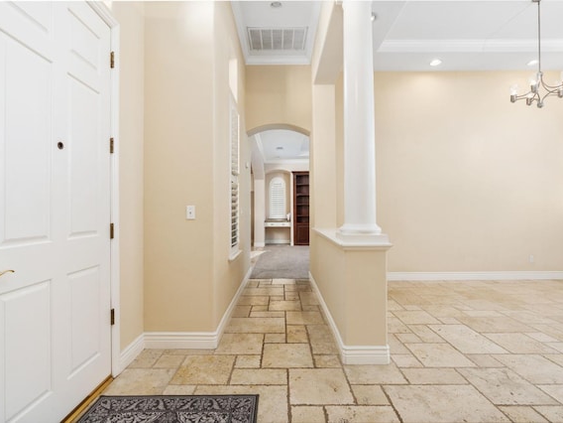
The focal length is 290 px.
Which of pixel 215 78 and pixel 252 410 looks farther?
pixel 215 78

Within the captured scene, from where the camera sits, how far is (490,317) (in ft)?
10.3

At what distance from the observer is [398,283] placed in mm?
4561

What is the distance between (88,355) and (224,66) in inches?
104

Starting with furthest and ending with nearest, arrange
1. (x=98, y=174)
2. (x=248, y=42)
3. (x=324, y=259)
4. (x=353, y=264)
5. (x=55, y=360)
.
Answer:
(x=248, y=42) > (x=324, y=259) > (x=353, y=264) > (x=98, y=174) > (x=55, y=360)

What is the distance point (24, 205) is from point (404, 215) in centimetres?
469

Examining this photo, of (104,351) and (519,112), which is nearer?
(104,351)

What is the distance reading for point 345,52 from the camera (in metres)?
2.36

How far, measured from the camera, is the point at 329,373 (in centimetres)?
202

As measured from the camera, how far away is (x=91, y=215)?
1.79m

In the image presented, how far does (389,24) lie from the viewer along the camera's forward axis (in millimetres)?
3516

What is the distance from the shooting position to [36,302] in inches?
55.0

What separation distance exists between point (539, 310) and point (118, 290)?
442 cm

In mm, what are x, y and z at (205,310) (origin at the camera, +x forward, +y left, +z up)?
(2404, 639, -829)

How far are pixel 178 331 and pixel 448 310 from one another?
2963mm

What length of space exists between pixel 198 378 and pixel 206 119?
77.3 inches

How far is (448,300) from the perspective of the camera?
3.71 meters

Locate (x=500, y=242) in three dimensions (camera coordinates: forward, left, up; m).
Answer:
(4.71, -3.58, -0.51)

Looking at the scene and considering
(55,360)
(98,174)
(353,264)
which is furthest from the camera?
(353,264)

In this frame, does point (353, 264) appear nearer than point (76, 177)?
No

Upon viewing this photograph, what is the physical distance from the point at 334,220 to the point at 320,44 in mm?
2308

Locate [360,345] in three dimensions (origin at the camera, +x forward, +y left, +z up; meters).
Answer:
(2.17, -0.60, -1.01)

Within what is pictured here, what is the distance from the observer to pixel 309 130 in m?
4.42
